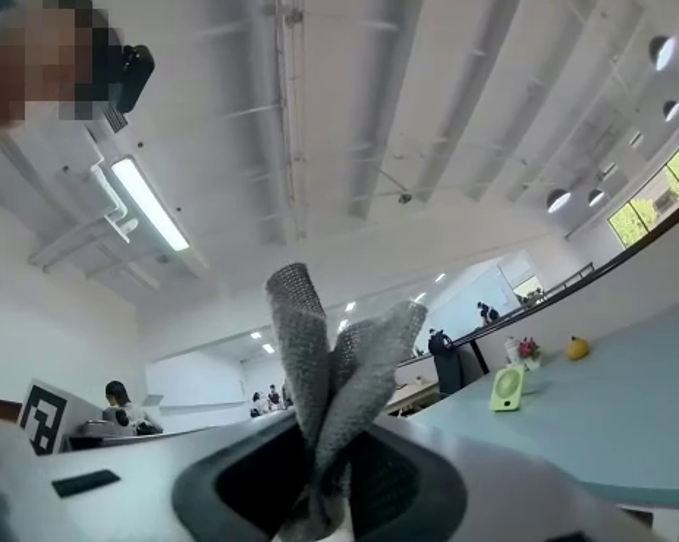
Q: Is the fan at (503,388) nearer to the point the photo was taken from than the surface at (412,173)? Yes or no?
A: yes
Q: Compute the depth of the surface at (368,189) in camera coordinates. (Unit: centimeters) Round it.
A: The surface at (368,189) sits about 334 cm away.
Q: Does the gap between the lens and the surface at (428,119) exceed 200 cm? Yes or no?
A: yes
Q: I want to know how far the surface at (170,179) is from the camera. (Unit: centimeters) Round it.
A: That's 190 cm.
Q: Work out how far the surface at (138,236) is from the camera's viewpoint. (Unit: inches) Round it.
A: Approximately 79 in.
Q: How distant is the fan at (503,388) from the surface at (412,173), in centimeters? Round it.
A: About 367 cm.
